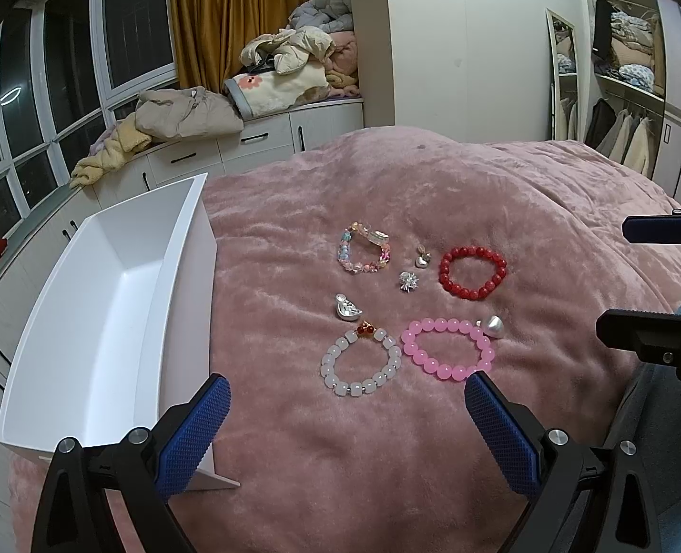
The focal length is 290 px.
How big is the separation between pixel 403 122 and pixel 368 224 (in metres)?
0.961

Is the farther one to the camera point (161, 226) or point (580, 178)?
point (580, 178)

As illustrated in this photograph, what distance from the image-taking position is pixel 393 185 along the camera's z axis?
1.285ft

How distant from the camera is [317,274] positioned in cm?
30.6

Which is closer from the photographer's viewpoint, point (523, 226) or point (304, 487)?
point (304, 487)

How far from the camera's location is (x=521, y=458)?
2.33 inches

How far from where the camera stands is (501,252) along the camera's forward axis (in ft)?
0.898

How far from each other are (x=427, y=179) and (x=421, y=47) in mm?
971

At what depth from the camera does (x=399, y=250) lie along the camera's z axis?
32.6cm

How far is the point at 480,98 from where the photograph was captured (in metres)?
1.131

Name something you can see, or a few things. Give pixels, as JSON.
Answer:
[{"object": "pink bracelet", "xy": [447, 349]}]

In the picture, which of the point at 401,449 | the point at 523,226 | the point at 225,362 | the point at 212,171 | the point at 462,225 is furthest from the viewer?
the point at 212,171

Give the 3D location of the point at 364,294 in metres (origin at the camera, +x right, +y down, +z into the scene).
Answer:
(0.024, 0.017, 0.286)

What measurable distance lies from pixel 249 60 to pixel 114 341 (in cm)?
142.0

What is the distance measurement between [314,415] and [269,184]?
0.373m

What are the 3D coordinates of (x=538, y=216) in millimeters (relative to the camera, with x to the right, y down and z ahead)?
(225, -71, 274)

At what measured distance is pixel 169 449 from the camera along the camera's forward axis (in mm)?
60

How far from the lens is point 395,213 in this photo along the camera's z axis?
0.363 meters
